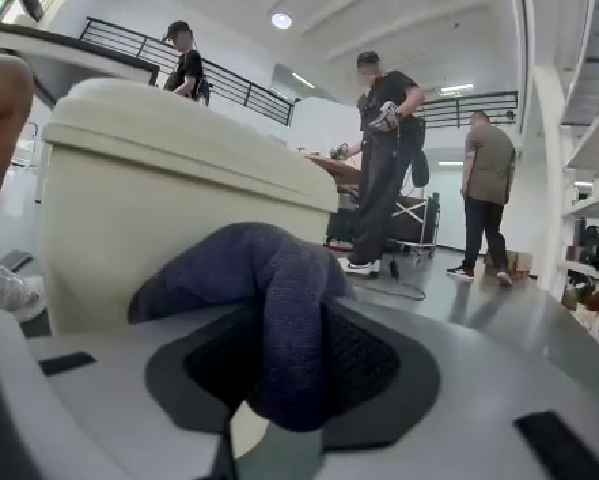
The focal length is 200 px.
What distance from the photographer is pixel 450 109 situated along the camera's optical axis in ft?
12.129

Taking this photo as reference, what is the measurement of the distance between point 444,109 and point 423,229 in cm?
399.2

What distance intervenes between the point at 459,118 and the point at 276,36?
5827mm

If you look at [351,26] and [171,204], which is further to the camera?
[351,26]

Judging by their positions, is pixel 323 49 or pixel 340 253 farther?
pixel 323 49

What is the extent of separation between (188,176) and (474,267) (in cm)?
276.6

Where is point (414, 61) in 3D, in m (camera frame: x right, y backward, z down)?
(3.751, -4.359, -5.287)

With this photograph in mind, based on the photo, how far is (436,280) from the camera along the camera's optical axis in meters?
1.541

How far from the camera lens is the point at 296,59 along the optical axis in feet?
16.534

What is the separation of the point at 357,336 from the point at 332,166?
4.809ft

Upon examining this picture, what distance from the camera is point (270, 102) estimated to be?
5.242 metres

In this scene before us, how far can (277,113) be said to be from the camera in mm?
5460

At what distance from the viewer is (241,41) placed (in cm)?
409.5

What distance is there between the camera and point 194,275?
0.098 metres

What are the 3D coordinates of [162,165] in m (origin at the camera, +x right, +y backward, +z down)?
(-0.072, -0.088, -0.036)

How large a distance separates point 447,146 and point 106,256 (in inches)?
222.05

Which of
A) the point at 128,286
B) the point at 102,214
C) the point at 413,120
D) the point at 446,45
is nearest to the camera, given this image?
the point at 102,214

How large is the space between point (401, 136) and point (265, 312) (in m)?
1.415

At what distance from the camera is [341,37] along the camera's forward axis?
13.925 feet

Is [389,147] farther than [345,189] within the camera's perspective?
No

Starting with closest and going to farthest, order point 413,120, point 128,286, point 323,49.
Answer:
point 128,286, point 413,120, point 323,49

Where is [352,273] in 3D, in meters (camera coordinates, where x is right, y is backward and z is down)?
(0.367, -1.431, 0.242)

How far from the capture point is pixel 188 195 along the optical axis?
105 mm
